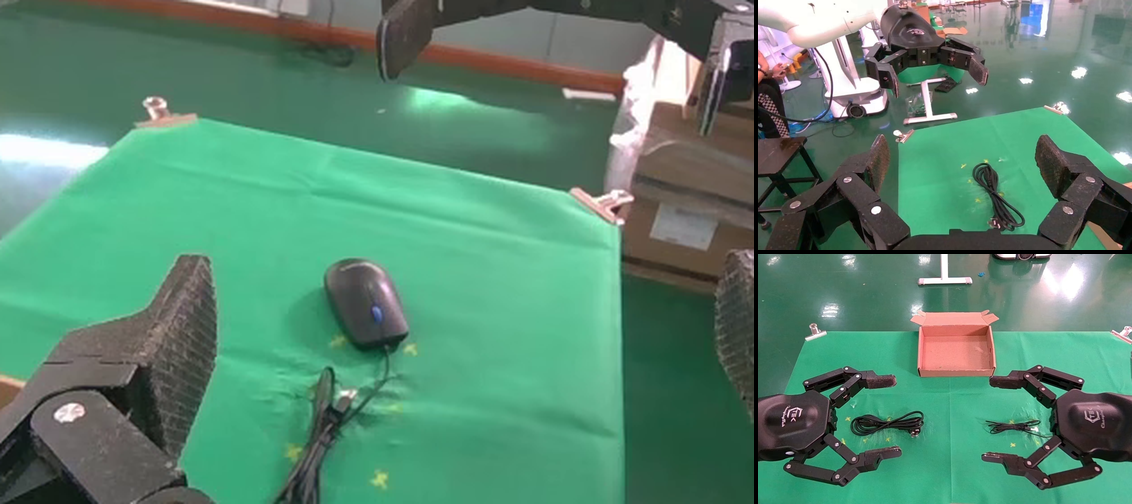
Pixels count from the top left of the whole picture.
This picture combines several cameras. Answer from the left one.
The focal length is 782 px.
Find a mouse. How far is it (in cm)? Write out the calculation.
Location: (369, 302)
Edges: (335, 318), (396, 295)
Apparent span = √((396 − 335)² + (318 − 295)²) = 65 px
True span ≈ 5.9 cm
Distance = focal length × true span / apparent span = 782 × 5.9 / 65 = 71.0 cm
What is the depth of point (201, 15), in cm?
347.3
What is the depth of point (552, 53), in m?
3.279
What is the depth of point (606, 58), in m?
3.241
